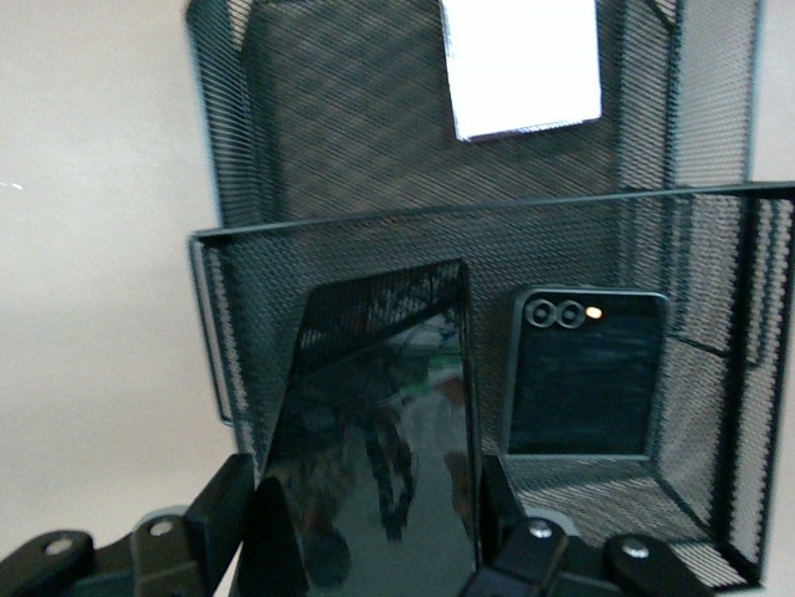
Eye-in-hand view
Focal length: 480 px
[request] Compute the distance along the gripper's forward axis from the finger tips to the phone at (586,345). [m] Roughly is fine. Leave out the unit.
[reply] 0.06
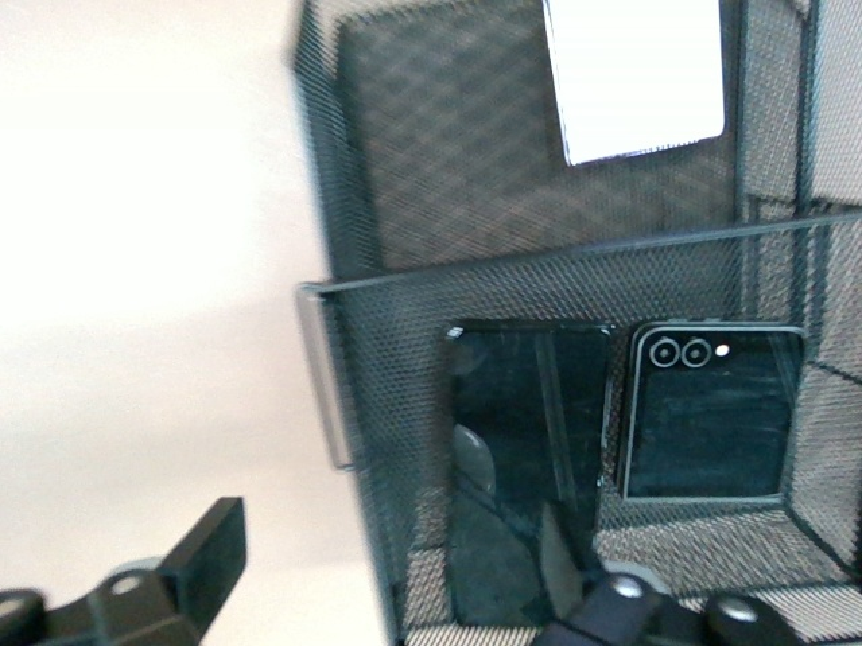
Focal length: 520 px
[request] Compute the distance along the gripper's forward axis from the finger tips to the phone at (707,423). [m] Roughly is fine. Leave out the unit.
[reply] 0.06
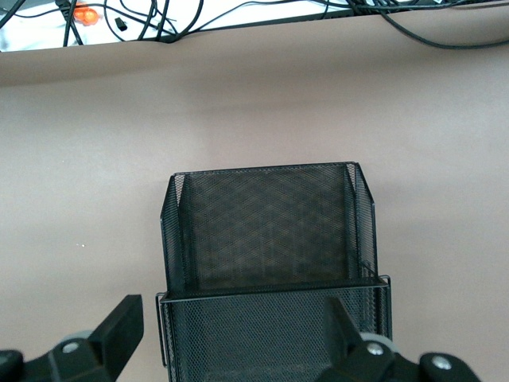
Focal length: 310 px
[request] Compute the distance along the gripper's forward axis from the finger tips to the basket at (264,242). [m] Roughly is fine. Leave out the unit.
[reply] 0.30
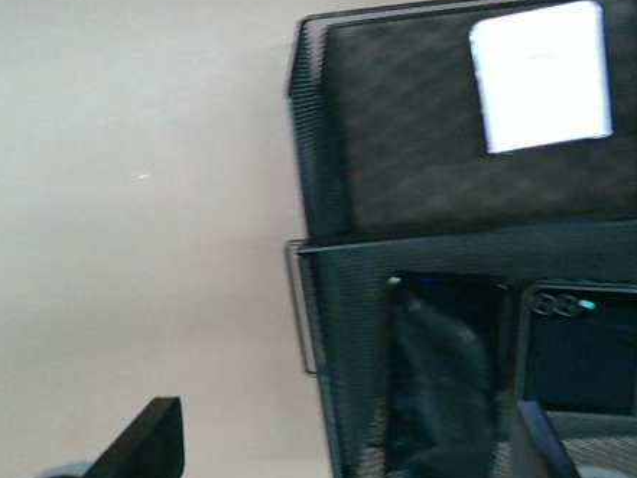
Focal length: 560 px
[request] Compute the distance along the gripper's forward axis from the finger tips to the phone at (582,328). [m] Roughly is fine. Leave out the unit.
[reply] 0.15
